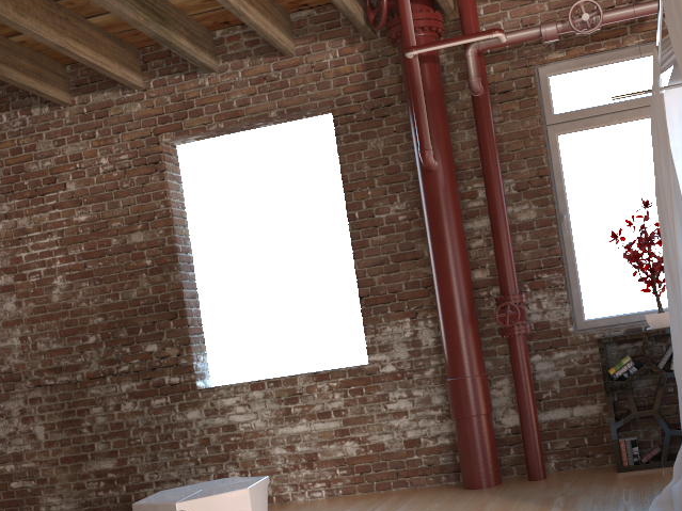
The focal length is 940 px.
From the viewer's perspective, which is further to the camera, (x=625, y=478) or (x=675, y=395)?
(x=675, y=395)

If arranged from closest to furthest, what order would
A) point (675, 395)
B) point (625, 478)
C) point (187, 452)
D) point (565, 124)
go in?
1. point (625, 478)
2. point (675, 395)
3. point (565, 124)
4. point (187, 452)

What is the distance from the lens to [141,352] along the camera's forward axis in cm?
700

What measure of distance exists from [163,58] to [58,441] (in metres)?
2.91

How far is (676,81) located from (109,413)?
461 centimetres

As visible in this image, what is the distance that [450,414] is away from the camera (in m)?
6.25

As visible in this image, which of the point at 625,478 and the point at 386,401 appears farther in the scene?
the point at 386,401

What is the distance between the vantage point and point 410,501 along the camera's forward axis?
5825 mm

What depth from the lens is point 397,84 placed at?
6.48 metres

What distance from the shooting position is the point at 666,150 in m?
3.96

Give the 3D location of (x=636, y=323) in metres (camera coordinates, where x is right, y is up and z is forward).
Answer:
(1.93, -0.44, 5.99)

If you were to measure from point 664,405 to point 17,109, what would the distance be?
515 cm

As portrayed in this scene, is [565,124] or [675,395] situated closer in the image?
[675,395]

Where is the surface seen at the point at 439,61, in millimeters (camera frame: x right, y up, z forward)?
(638, 1262, 6188)

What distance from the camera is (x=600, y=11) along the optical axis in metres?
5.60

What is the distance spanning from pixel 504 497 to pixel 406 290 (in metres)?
1.62

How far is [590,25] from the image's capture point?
5.63 metres

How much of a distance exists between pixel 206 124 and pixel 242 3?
120cm

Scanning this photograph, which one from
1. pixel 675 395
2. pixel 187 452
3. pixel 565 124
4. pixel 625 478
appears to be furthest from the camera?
pixel 187 452

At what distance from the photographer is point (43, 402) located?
724 cm

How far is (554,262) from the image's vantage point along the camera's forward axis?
239 inches

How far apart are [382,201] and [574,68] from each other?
1.55 metres

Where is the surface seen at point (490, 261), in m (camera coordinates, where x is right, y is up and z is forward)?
(0.99, -0.04, 6.21)
